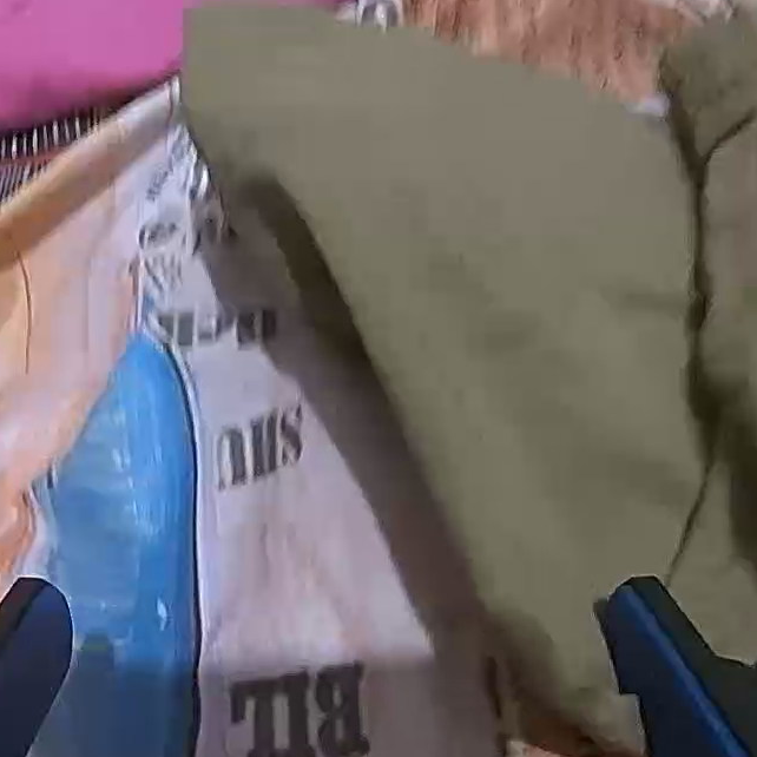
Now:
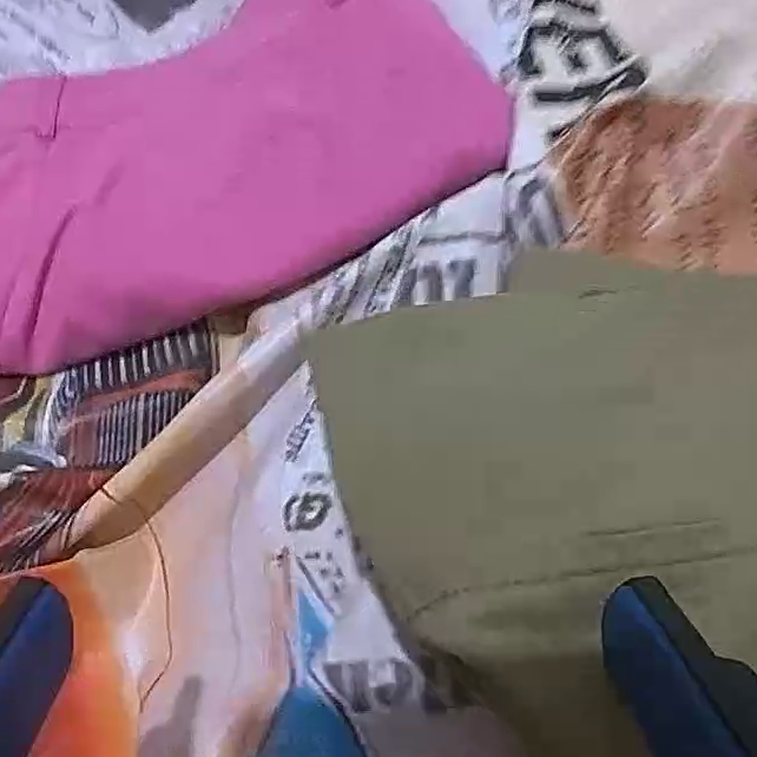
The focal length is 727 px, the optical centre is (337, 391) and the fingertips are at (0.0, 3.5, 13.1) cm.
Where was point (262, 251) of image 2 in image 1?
[149, 53]
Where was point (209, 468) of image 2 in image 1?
[78, 216]
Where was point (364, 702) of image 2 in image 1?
[188, 339]
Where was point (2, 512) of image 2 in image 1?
out of view
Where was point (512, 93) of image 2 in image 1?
out of view
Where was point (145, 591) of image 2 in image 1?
[9, 319]
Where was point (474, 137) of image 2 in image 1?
out of view
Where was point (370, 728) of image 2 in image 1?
[191, 361]
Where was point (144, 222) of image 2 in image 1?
[51, 31]
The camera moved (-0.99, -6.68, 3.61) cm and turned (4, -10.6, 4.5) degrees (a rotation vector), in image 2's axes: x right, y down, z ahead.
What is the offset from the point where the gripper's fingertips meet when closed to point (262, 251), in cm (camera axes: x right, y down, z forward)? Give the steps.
In image 1: (149, 53)
Lens distortion: too large to triangulate
Depth by eye ≈ 25.1 cm
Right of the camera = (x − centre x) × depth / focal length = (262 − 337) × 25.1 / 727 = -2.6 cm
Down from the camera = (y − centre y) × depth / focal length = (251 − 391) × 25.1 / 727 = -4.8 cm
From the fingertips = (right, down, depth) − fingertips = (-2.6, -4.8, 25.1) − (0.0, 3.5, 13.1) = (-2.6, -8.3, 12.0) cm
Would the fingertips close on that exact spot? no
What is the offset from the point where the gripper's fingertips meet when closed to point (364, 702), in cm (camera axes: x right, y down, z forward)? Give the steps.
In image 1: (188, 339)
Lens distortion: large, but it has little effect on this depth
With the camera's turn undone = (188, 339) rotated by (-4, 10.6, -4.5) degrees = (323, 397)
Parallax in y = 397 − 702 = -305 px
Pixels from centre = 397 − 391 = 6 px
Depth = (focal length × move down − pixels from centre × move ahead) / parallax = (727 × (-6.68) − 6 × 3.61) / (-305) = (-4856.36 − 21.66) / (-305) = -4878.02 / (-305) = 16.0 cm
Right of the camera ≈ 0.6 cm
Down from the camera ≈ 7.3 cm
From the fingertips = (right, down, depth) − fingertips = (0.6, 7.3, 16.0) − (0.0, 3.5, 13.1) = (0.6, 3.8, 2.9) cm
Would the fingertips close on that exact spot? no
